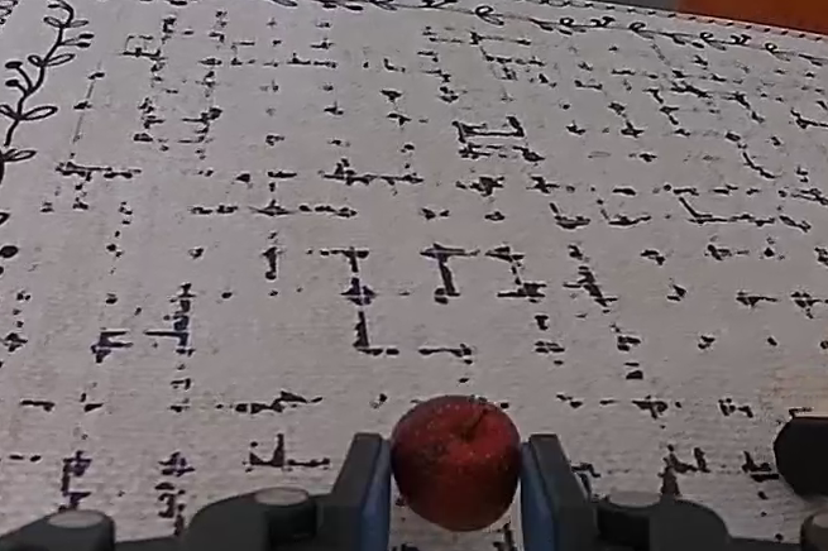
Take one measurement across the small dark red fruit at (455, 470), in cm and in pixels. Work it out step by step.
True size ≈ 2.2 cm
Endpoints: (455, 396), (455, 532)
Size in pixels = 532 - 396 = 136 px
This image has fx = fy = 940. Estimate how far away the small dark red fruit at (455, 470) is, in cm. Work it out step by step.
Depth = focal length × true size / size in pixels = 940 × 2.2 / 136 = 15.2 cm
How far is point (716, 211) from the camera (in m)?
0.306
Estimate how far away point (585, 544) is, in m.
0.102
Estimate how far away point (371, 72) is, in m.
0.353
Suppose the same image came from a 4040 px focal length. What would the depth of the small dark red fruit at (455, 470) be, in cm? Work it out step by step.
Depth = focal length × true size / size in pixels = 4040 × 2.2 / 136 = 65.4 cm
